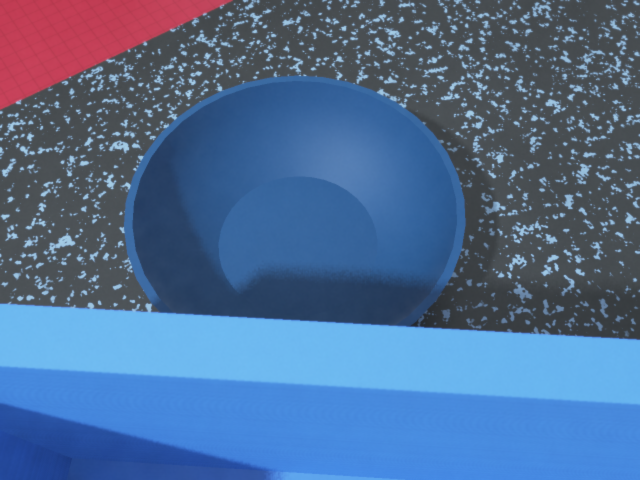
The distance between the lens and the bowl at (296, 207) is 24.5 centimeters.
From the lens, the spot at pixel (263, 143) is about 25.0 centimeters away.
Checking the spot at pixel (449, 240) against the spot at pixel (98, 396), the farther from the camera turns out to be the spot at pixel (449, 240).
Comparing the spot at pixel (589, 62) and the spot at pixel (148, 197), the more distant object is the spot at pixel (589, 62).
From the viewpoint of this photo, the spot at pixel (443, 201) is 21.8 centimeters away.
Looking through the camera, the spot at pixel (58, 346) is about 9.6 centimeters away.
